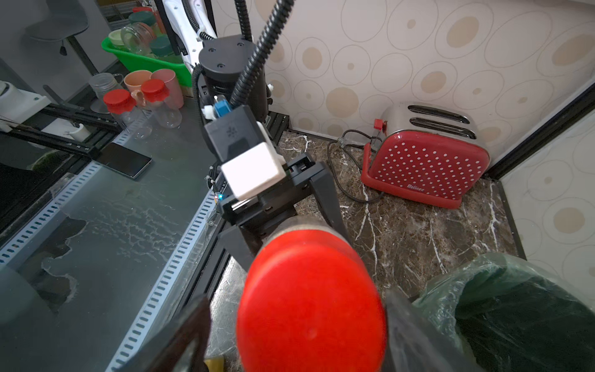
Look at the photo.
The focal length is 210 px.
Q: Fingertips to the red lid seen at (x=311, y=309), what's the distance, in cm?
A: about 2.0 cm
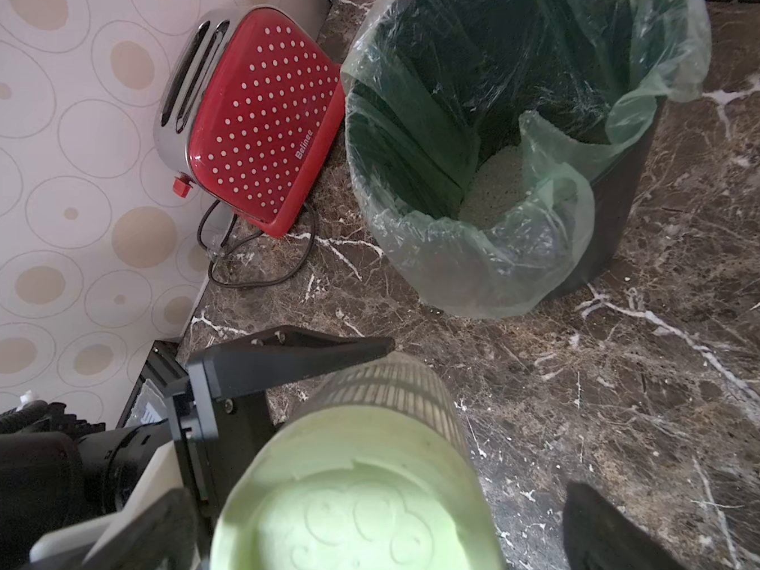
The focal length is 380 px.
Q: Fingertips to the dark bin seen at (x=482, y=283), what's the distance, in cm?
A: about 14.3 cm
